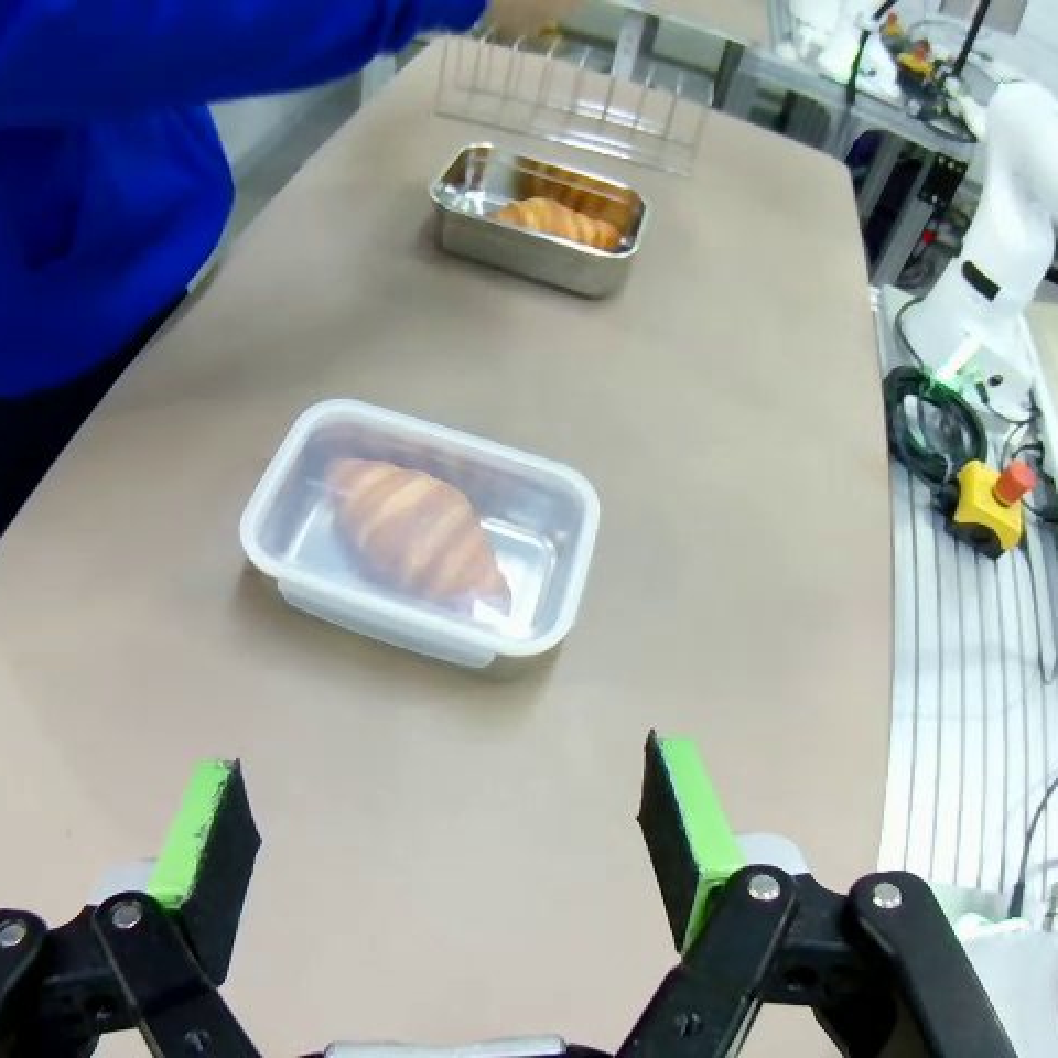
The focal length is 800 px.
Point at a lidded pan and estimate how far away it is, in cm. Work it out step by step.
Location: (276, 541)
Opposite edges: (259, 485), (582, 588)
Apparent span = √((582 − 259)² + (588 − 485)²) = 339 px
Actual span ≈ 19.6 cm
Depth = focal length × actual span / apparent span = 800 × 19.6 / 339 = 46.3 cm
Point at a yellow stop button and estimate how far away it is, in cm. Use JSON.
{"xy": [990, 499], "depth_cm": 70.7}
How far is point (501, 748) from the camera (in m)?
0.441
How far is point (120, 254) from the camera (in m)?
0.498
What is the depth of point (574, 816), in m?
0.422
